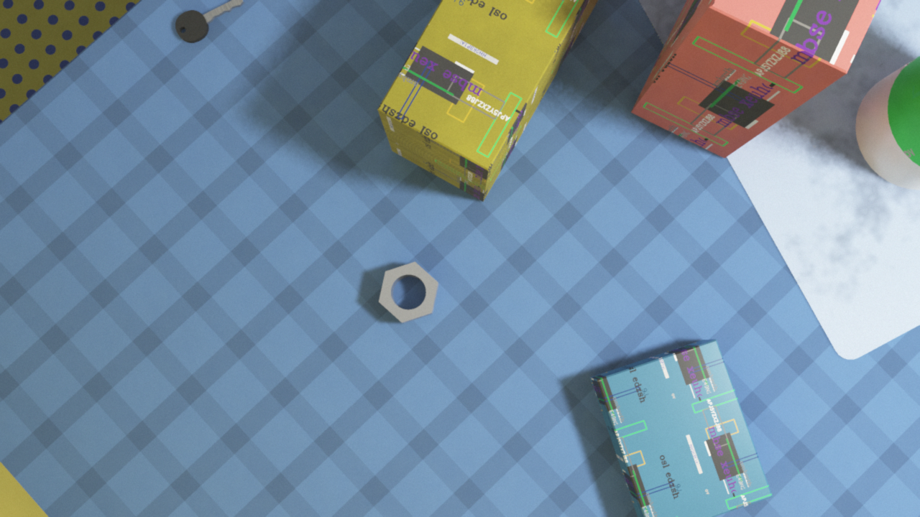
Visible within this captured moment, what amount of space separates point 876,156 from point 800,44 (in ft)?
0.622

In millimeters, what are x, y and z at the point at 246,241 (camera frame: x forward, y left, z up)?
(524, 131, 10)

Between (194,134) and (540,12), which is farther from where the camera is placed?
(194,134)

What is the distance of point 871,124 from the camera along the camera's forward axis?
0.510 meters

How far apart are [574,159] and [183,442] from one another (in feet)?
0.964

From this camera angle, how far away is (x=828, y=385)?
1.692ft

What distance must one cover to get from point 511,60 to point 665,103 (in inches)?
4.20

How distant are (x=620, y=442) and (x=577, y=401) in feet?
0.133

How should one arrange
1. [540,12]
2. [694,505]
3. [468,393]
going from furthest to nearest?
[468,393] > [694,505] > [540,12]

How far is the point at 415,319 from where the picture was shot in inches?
20.18

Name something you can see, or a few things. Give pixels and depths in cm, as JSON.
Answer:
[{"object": "nut", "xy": [394, 278], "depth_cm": 50.5}]

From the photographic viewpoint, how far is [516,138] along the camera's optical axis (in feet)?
1.644

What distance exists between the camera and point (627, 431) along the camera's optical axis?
48.5 centimetres

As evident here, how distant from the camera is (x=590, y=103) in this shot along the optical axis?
533 mm

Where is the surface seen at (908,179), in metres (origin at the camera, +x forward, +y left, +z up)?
(0.510, -0.269, 0.048)

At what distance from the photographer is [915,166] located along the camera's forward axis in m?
0.491

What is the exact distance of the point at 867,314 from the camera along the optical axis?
20.44 inches

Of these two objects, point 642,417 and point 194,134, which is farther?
point 194,134
